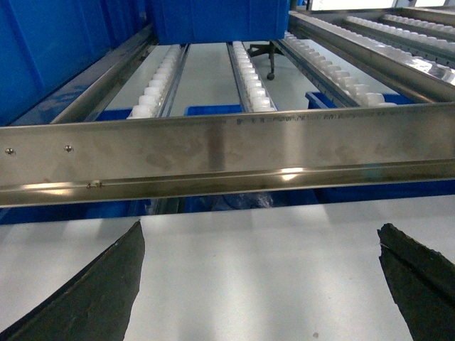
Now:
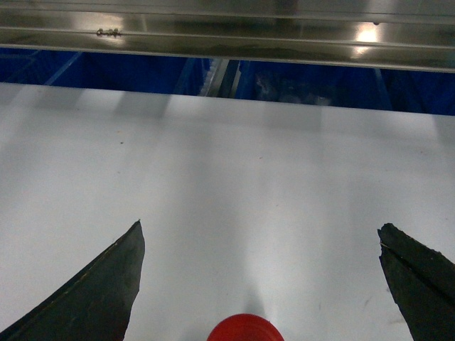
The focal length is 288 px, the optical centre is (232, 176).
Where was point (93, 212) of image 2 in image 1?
hidden
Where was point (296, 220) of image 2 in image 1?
[245, 298]
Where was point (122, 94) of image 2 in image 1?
[101, 220]
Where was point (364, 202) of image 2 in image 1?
[289, 275]
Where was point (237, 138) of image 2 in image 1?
[194, 243]
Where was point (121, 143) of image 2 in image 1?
hidden
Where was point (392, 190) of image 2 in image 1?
[306, 263]
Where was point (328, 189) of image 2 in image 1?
[264, 270]
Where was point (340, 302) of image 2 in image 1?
out of view
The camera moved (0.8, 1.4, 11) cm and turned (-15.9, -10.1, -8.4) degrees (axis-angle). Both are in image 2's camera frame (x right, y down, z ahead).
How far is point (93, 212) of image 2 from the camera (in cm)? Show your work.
In image 1: hidden, so can't triangulate
Depth ≈ 24.1 cm
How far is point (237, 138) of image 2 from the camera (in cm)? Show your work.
In image 1: (194, 243)
Lens distortion: small
Without the rotation = (194, 243) rotated by (15.9, 10.1, 8.4) degrees = (242, 159)
Disparity in y = 159 - 138 = 21 px
Pixels from centre = 159 - 176 = -17 px
Depth = (focal length · move down - pixels from centre · move ahead) / disparity = (288 · 1.4 - (-17) · 11) / 21 = (403.2 - (-187)) / 21 = 590.2 / 21 = 28.1 cm
